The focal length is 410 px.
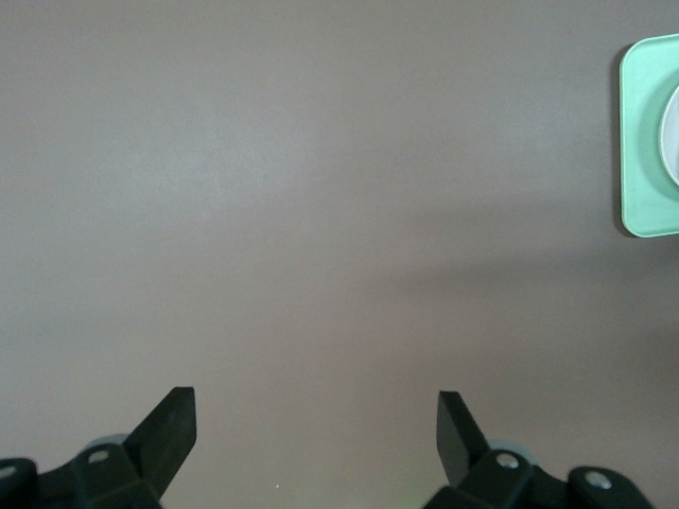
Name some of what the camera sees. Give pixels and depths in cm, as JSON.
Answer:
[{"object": "tray", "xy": [640, 147], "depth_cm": 56.2}]

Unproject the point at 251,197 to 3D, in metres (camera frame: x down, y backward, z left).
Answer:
(-0.086, -0.578, 0.128)

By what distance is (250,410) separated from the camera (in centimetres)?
62.9

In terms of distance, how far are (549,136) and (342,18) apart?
0.32 metres

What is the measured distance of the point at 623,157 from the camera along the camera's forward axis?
564 millimetres

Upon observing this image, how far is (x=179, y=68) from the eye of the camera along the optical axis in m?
0.55

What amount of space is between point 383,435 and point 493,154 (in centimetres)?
44.8

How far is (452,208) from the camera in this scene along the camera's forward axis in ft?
1.90

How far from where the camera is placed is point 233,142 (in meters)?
0.56

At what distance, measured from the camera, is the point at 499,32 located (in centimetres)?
54.2

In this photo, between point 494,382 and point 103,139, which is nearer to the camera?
point 103,139

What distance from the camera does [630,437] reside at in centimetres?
63.3

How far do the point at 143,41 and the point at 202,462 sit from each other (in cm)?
62.1

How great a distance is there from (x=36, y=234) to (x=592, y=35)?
0.82 m

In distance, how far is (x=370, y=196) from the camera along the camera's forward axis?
577 mm

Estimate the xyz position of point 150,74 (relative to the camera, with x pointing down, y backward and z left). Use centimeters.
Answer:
(-24.9, -55.0, 26.0)

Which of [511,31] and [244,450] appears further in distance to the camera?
[244,450]
